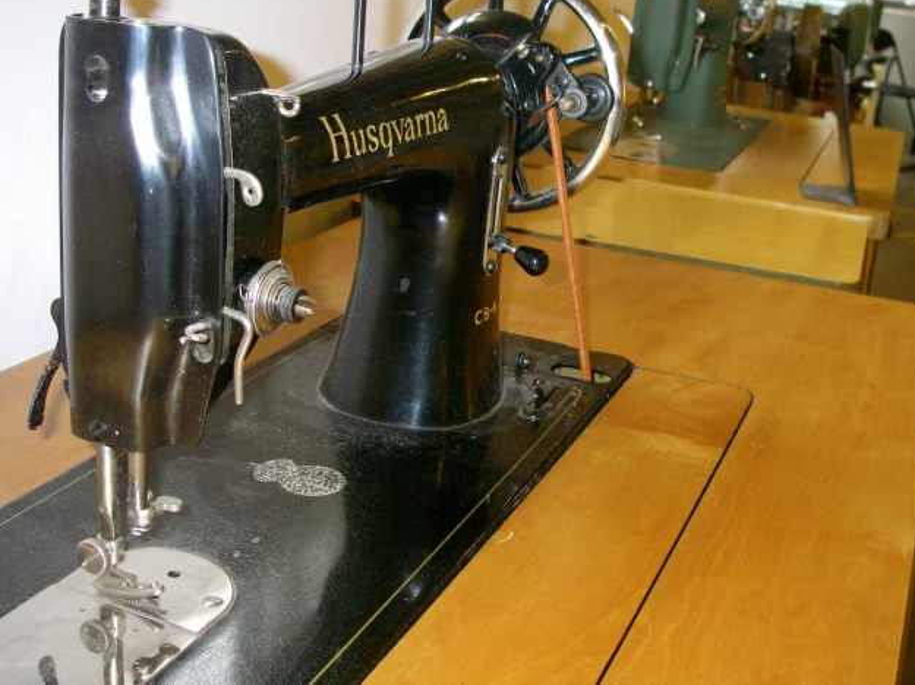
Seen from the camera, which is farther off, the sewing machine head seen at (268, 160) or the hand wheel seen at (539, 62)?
the hand wheel

